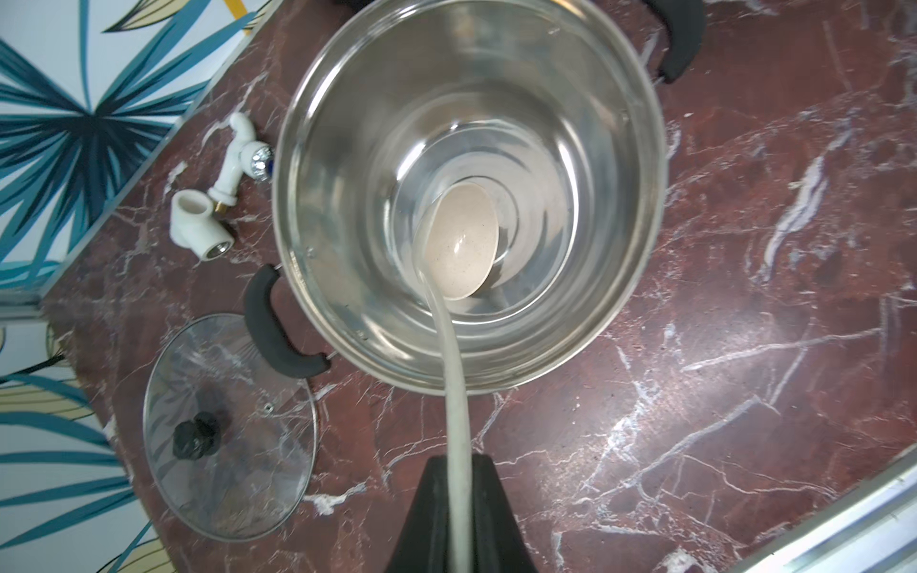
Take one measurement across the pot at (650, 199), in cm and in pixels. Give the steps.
Actual size ≈ 25.7 cm
Edge pixels: (272, 197), (664, 197)
Apparent size = 664 − 272 = 392 px
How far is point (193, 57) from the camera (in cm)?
39.2
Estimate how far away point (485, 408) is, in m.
0.317
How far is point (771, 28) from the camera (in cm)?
27.4
